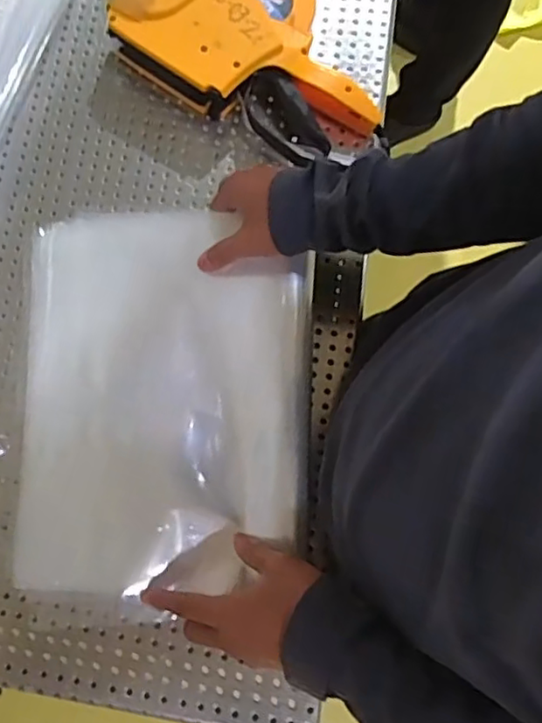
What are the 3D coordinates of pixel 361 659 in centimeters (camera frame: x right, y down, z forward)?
(5.2, 18.4, 38.7)

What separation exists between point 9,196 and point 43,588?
13.91 inches

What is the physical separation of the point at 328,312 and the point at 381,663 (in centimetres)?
27.9

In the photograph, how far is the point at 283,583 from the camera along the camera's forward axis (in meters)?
0.423

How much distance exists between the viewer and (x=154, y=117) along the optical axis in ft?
1.876

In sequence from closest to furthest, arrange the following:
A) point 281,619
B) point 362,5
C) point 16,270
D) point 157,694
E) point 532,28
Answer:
point 281,619
point 157,694
point 16,270
point 362,5
point 532,28

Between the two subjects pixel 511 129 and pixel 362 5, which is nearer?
pixel 511 129

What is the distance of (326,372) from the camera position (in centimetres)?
53.3

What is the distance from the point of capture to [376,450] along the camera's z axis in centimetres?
36.7

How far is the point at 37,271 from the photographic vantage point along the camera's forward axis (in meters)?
0.517

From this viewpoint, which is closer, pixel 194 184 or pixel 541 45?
pixel 194 184

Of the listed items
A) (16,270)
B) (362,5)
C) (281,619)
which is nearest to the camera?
(281,619)

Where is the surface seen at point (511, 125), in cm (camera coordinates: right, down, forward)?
(14.9, -15.0, 41.6)

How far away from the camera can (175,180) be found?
56.0 cm

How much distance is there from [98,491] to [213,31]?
416mm

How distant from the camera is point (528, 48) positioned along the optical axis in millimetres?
1560

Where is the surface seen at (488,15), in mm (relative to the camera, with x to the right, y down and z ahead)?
(391, -642, 1202)

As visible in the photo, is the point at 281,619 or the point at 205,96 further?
the point at 205,96

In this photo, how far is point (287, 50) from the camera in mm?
546

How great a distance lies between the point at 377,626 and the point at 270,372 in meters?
0.214

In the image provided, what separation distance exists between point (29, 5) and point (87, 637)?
56.1 centimetres

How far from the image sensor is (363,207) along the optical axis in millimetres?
421

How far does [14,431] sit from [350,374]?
0.294 metres
